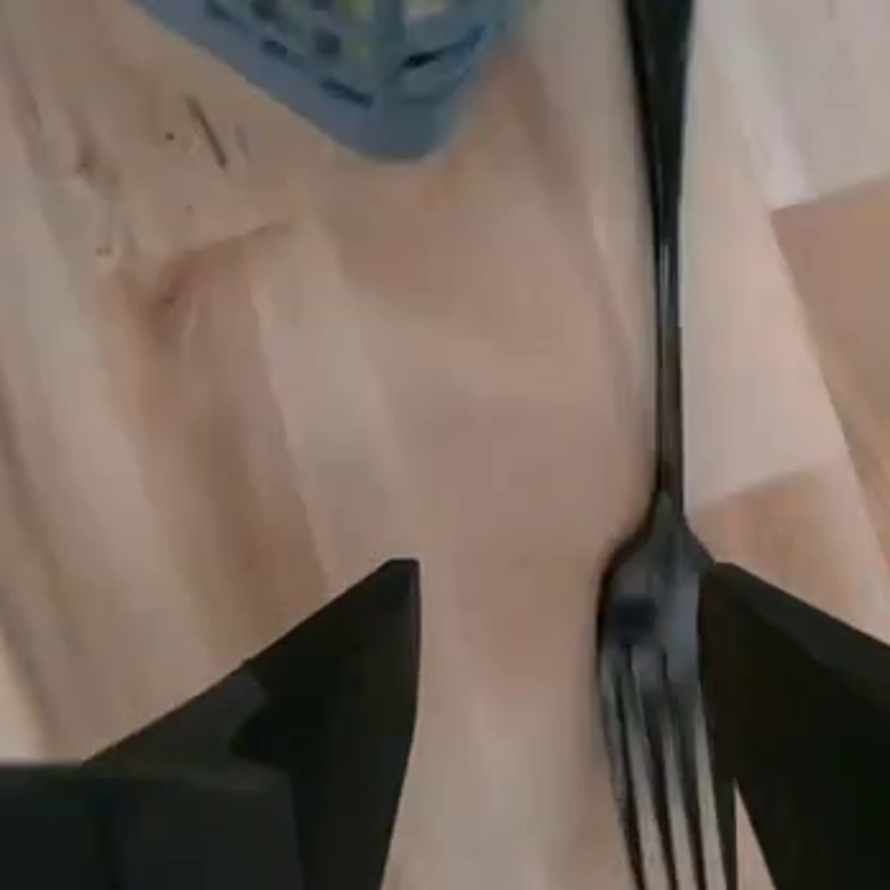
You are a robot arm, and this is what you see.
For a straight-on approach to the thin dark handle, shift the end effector 3 cm to the right and 5 cm up.
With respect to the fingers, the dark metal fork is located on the right.
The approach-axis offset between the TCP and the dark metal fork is 5 cm.
